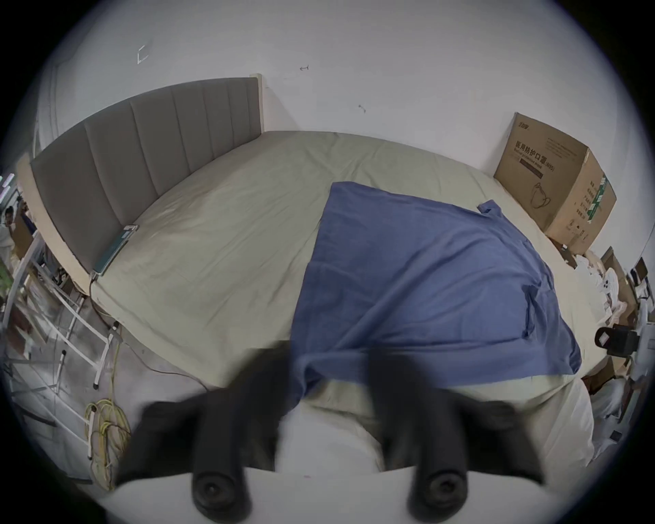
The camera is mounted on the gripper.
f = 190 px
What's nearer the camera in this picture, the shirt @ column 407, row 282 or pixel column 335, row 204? The shirt @ column 407, row 282 is closer to the camera.
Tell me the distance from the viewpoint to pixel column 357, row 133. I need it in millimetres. Roughly 946 millimetres from the viewpoint.
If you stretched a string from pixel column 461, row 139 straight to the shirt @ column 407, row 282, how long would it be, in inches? Just about 44.8 inches.
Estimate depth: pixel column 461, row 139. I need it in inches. Somewhere near 31.6 inches.
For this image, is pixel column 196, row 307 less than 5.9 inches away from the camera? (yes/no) no
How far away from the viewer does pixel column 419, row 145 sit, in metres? 0.912 metres.
